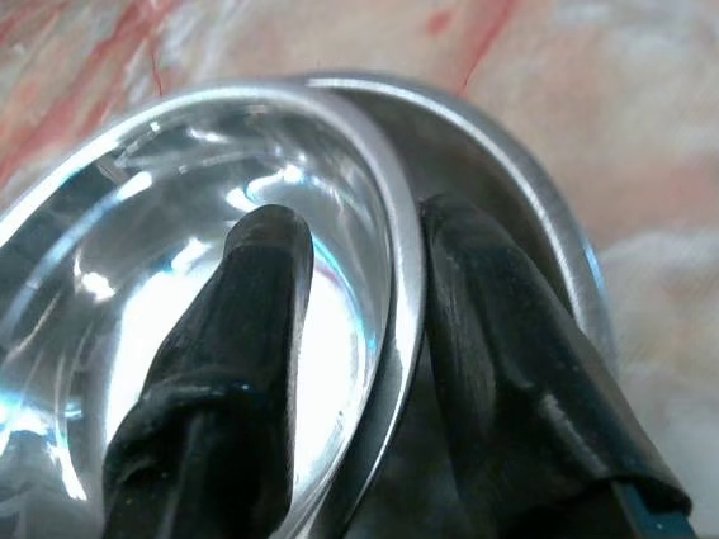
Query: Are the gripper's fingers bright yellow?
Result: No, they're black.
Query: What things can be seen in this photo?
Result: Two shiny metal bowls, two gripper fingers and a marble-patterned surface are in view.
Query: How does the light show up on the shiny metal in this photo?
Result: As bright, glaring reflections.
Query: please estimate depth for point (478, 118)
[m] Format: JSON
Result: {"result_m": 0.134}
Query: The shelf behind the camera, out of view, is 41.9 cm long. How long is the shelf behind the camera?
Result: 41.9 cm
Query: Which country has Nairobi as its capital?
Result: Kenya
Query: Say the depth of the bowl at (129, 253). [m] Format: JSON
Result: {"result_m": 0.164}
